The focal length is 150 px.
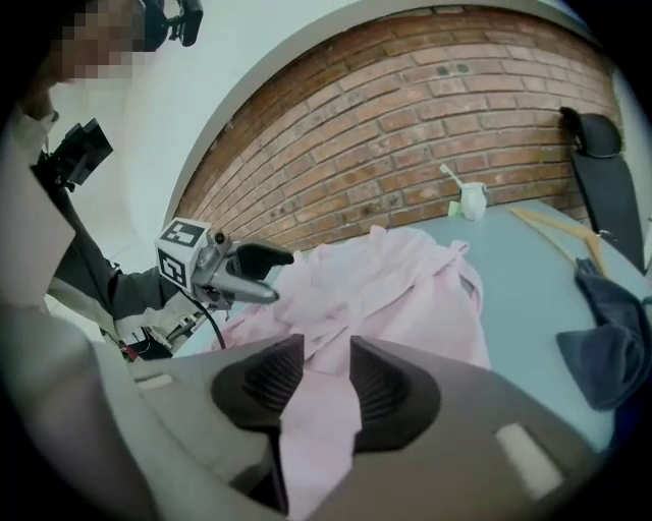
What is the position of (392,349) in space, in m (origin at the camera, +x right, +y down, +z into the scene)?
(0.040, 0.055, 0.082)

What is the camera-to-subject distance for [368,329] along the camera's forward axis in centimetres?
21.3

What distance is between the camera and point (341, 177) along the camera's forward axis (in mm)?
489

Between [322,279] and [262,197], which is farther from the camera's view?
[262,197]

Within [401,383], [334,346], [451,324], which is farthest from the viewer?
[334,346]

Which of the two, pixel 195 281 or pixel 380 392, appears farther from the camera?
pixel 195 281

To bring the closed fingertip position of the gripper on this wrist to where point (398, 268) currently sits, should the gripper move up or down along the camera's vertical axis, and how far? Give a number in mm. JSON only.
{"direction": "up", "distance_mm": 37}

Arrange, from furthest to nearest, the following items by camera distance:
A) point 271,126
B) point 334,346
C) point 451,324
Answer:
point 271,126 → point 334,346 → point 451,324

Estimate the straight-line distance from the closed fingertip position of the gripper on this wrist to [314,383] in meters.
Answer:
0.129

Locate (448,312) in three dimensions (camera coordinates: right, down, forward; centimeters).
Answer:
(16.0, 7.1, 16.6)

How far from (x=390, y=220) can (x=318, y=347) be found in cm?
46.2

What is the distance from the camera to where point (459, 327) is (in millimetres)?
138

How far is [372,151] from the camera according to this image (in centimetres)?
41.1

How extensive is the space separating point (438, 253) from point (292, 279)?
14.59 inches

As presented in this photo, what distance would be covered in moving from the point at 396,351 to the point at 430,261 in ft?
0.679

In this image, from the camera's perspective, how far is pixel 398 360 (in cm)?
6.7

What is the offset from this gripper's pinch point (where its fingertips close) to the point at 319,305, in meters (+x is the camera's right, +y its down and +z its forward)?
(-0.009, 0.042, 0.198)

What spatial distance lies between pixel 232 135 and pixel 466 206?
36.42 inches

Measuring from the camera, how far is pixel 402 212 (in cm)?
47.6

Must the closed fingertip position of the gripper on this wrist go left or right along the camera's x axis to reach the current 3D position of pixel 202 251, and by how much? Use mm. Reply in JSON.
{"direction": "left", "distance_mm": 168}

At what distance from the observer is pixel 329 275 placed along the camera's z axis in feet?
1.322

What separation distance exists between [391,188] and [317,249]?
1.073 ft

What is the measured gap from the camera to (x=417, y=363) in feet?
0.201

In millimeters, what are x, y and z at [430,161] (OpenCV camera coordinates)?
(309, -294, 364)

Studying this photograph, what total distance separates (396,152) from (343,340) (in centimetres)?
51.4

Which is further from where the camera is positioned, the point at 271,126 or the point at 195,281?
the point at 271,126

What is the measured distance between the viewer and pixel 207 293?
0.180 m
